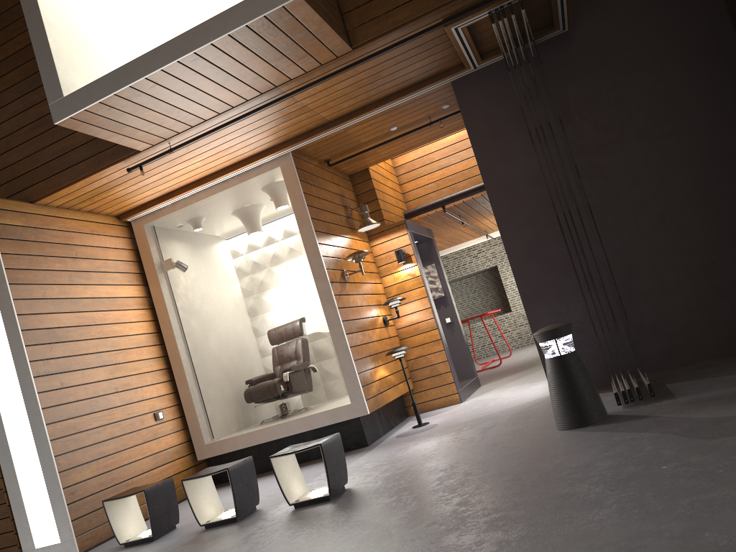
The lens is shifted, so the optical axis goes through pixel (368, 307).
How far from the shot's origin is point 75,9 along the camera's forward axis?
16.0 feet

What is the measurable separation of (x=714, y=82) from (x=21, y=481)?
6.58 meters

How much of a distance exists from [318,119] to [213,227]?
2556mm

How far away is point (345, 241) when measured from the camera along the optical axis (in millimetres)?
7036

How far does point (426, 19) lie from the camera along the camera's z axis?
461cm

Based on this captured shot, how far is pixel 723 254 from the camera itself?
206 inches

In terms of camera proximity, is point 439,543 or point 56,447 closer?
point 439,543

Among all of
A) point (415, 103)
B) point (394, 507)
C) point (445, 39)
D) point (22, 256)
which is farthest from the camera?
point (415, 103)

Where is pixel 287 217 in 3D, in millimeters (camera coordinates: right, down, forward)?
(-1030, -1162, 8182)

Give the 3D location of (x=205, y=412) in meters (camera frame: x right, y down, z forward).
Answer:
(-1.75, 1.13, 6.86)

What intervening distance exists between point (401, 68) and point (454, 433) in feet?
10.3

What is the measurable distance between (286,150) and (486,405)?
3320 millimetres

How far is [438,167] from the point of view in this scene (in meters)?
9.00

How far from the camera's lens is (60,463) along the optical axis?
5189 millimetres

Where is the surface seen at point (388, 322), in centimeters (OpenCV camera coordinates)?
(24, 17, 748)

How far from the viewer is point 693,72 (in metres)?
5.26

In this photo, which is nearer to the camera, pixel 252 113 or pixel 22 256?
pixel 252 113

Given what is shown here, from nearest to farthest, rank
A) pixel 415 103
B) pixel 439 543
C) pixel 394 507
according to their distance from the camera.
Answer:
1. pixel 439 543
2. pixel 394 507
3. pixel 415 103

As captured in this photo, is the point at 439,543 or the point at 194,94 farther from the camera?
the point at 194,94

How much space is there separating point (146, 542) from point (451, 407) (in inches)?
148

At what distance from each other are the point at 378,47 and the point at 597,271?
2322 millimetres

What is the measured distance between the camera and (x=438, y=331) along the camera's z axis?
7639mm

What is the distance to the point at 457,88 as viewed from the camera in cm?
589
